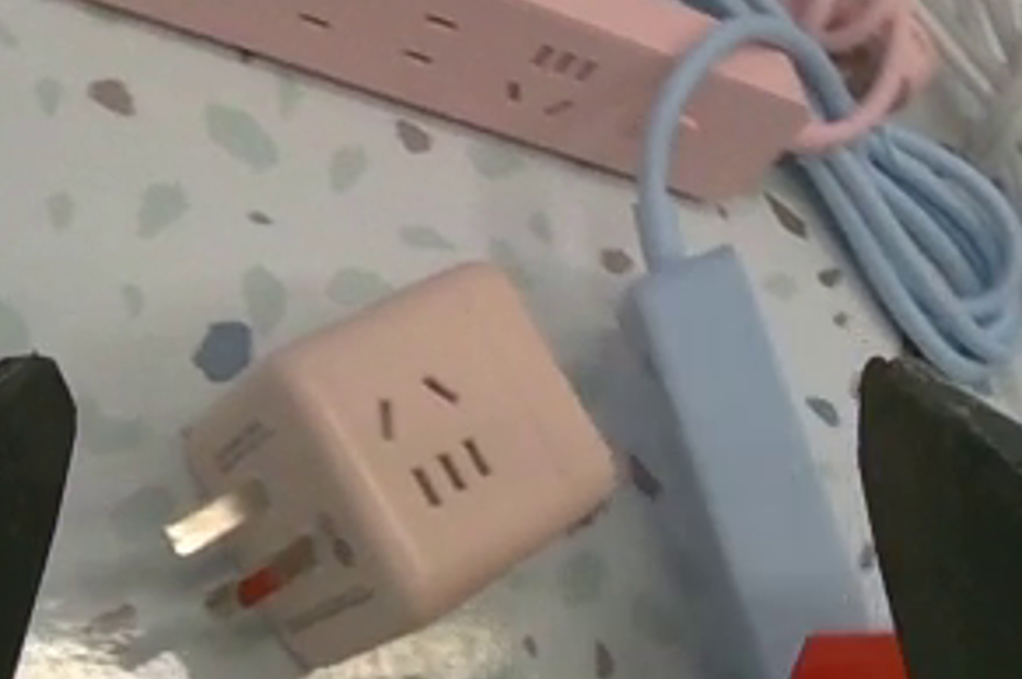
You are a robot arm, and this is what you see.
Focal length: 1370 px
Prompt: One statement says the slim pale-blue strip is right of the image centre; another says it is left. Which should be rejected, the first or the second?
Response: The second

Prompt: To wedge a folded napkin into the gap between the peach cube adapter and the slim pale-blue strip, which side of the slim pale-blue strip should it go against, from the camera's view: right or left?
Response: Left

